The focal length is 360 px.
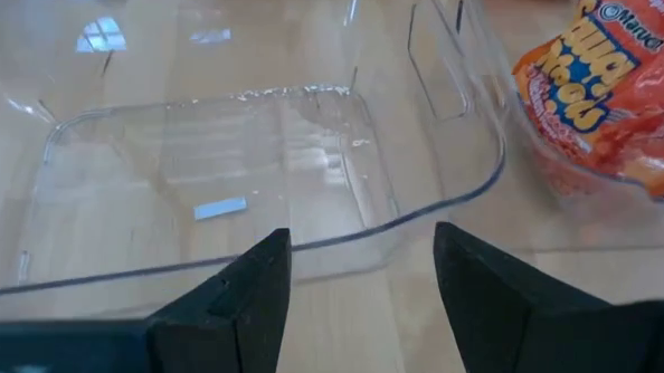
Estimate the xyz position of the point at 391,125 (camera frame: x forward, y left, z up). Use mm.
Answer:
(273, -45, 46)

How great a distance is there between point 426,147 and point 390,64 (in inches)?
3.41

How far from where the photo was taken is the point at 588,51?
8.30 inches

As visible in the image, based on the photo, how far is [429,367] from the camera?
0.194 m

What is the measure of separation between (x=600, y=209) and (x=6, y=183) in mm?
398

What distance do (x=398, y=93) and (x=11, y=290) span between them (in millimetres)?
285

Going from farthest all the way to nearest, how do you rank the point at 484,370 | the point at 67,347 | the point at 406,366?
1. the point at 406,366
2. the point at 484,370
3. the point at 67,347

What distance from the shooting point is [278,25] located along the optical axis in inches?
12.62

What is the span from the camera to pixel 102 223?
0.725 ft

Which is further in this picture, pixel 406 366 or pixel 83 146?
pixel 83 146

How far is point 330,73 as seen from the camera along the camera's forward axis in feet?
0.970

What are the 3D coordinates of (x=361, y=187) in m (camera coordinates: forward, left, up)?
(0.246, -0.020, 0.000)

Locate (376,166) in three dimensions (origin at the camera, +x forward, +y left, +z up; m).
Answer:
(0.254, -0.031, 0.014)

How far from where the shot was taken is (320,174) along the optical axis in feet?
0.814

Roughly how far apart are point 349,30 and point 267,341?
301mm

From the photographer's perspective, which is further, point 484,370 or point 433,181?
point 433,181

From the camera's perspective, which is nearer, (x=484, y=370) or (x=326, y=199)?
(x=484, y=370)

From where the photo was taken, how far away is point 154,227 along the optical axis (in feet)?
0.728

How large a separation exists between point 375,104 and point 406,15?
116 mm

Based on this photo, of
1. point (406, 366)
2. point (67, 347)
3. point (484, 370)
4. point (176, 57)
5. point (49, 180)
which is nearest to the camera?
point (67, 347)

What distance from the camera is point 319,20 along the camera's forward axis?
32.6 centimetres

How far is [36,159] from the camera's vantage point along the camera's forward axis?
0.788ft

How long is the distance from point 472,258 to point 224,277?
0.176 ft
